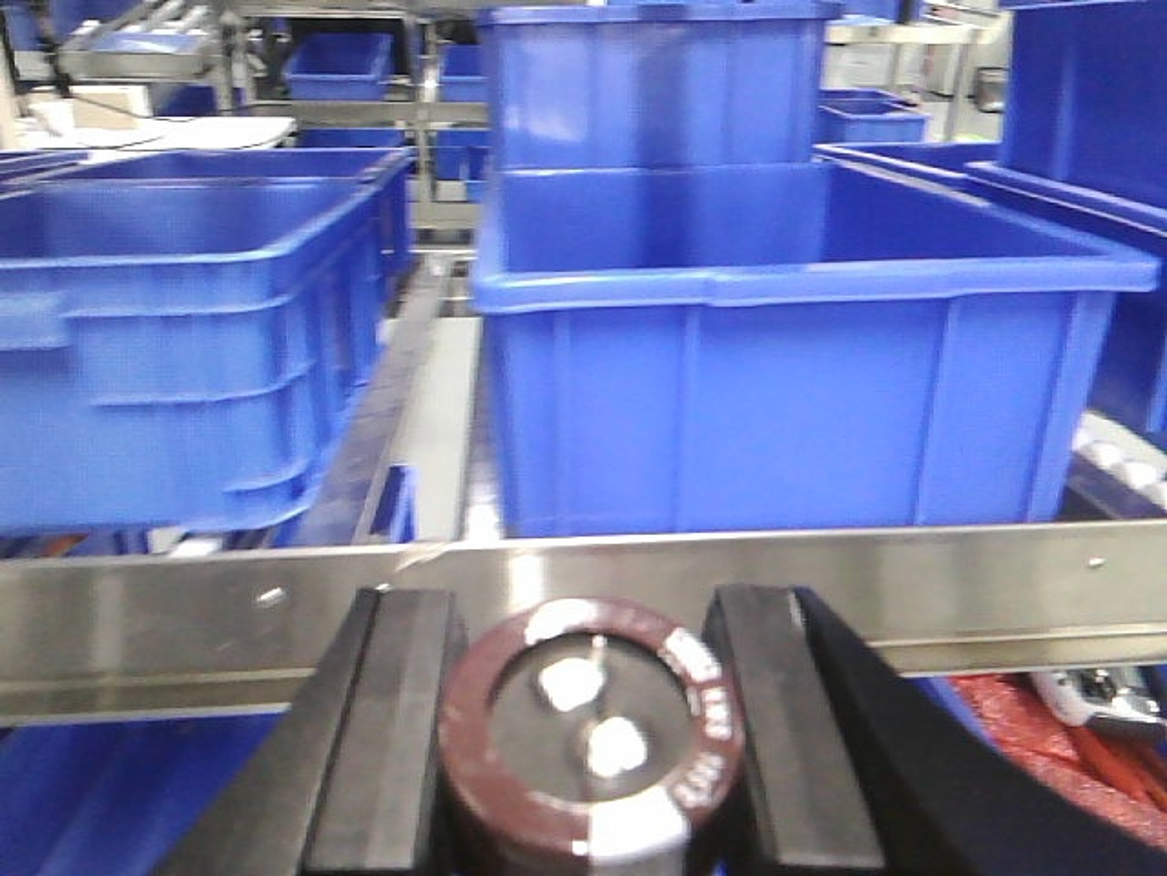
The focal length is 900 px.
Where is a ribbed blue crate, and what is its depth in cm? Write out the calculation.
Pixel: (759, 360)
Edges: (487, 355), (1102, 337)
Size in pixels = √((1102 - 487)² + (355 - 337)²) = 615 px
Actual size ≈ 32.8 cm
Distance from the camera = focal length · actual size / size in pixels = 900 · 32.8 / 615 = 48.0 cm
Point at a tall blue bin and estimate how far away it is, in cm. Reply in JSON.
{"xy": [1127, 393], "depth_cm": 59.5}
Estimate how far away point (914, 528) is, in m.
0.509
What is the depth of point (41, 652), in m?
0.479
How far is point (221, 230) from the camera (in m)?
0.860
